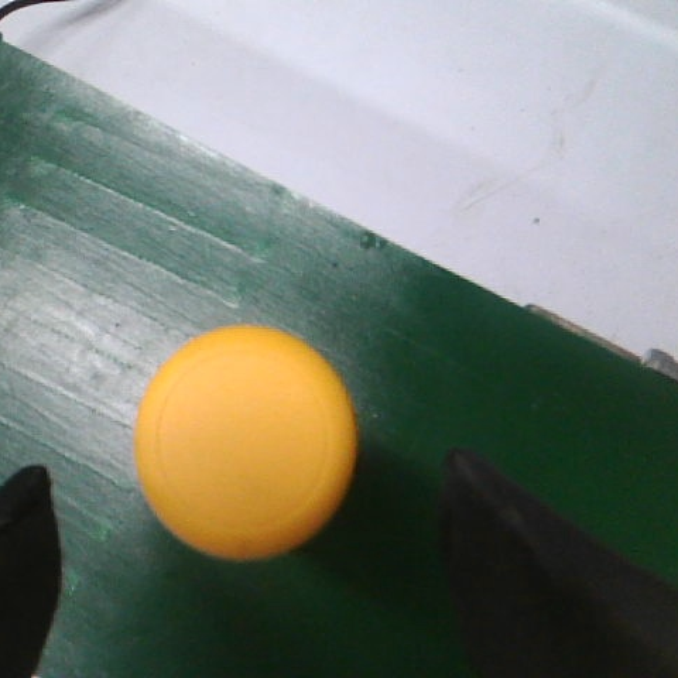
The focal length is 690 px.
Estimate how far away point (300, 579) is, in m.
0.181
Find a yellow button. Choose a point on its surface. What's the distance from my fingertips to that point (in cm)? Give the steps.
Where the fingertips would meet: pixel (259, 513), depth ~ 11.7 cm
Yellow button: pixel (247, 423), depth ~ 11.7 cm
Ahead = object depth - fingertip depth = 11.7 - 11.7 = 0.0 cm
Right of the fingertips ~ -0.2 cm
Down from the fingertips ~ -1.5 cm
Distance = sqrt(ahead**2 + right**2 + down**2) = sqrt(0.0**2 + (-0.2)**2 + (-1.5)**2) = 1.5 cm
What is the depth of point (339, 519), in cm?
18.5
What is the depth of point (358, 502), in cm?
18.5
